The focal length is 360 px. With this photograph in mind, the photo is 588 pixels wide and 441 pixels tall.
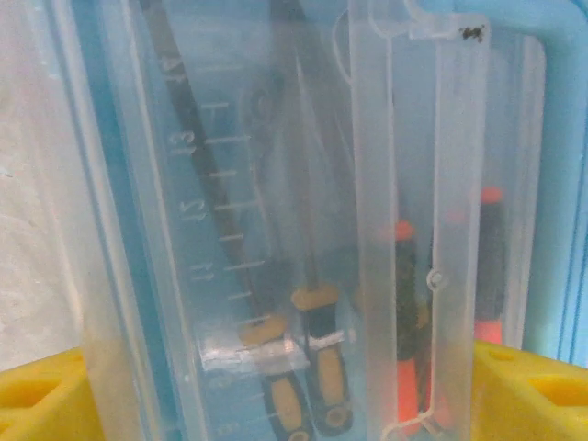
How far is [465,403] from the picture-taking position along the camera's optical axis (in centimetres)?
8.5

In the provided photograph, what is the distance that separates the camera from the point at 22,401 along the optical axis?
70 millimetres

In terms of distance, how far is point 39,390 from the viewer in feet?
0.228

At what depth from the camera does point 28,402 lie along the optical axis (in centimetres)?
7.0

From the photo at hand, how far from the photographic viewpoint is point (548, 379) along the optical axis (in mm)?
69

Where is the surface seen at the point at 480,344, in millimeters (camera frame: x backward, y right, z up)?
(-84, 45, -29)

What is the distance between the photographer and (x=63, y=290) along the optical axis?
16.6cm

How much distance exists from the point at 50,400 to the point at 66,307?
0.403 ft

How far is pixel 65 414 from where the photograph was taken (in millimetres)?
65

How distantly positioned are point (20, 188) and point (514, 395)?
184 millimetres

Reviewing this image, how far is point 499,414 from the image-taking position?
2.83 inches

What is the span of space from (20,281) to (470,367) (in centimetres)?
18.0

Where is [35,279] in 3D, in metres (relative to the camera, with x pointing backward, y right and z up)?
(-0.162, -0.115, -0.026)

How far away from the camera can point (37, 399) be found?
0.069m

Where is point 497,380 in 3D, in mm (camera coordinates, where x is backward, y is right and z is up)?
(-72, 42, -32)

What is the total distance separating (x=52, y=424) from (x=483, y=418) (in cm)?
8.5
